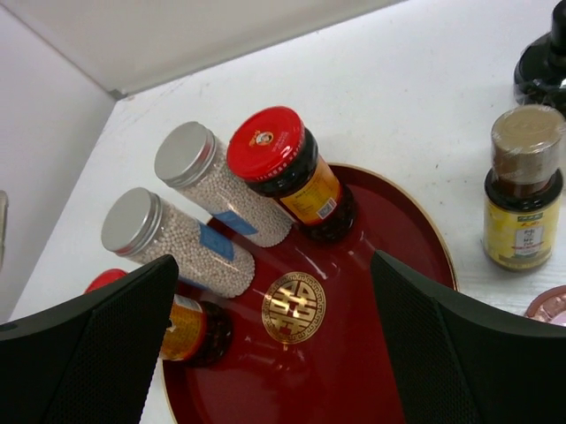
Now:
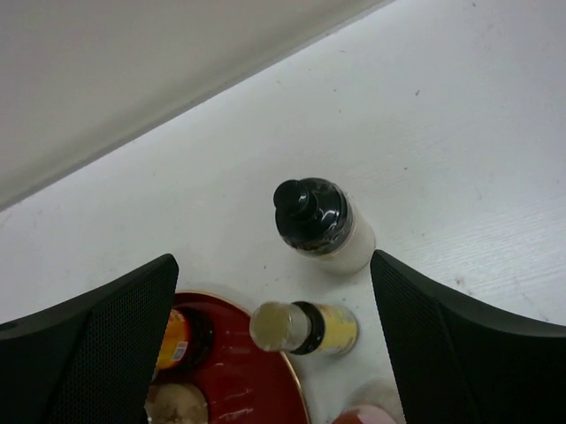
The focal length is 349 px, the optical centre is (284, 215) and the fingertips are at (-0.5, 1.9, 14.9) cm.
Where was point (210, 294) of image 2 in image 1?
[369, 172]
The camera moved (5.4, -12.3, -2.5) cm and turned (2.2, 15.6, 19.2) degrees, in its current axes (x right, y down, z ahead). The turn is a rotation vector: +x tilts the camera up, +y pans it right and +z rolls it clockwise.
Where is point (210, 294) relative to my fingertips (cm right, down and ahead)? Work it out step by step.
Match in image 1: (369, 172)
Lens distortion: small
Corrected for the turn = (369, 172) rotated by (-2.2, -15.6, -19.2) degrees = (258, 177)
Disparity in y = 177 - 294 = -117 px
Pixels from centre = 177 - 215 = -38 px
Depth = (focal length * move down - pixels from centre * move ahead) / disparity = (349 * (-12.3) - (-38) * (-2.5)) / (-117) = (-4292.7 - 95) / (-117) = -4387.7 / (-117) = 37.5 cm
Right of the camera = (x - centre x) * depth / focal length = (210 - 284) * 37.5 / 349 = -8.0 cm
Down from the camera = (y - centre y) * depth / focal length = (294 - 215) * 37.5 / 349 = 8.5 cm
Offset = (right, down, depth) - fingertips = (-8.0, 8.5, 37.5) - (-0.5, 1.9, 14.9) = (-7.5, 6.6, 22.6) cm
Is that point where the fingertips would close? no
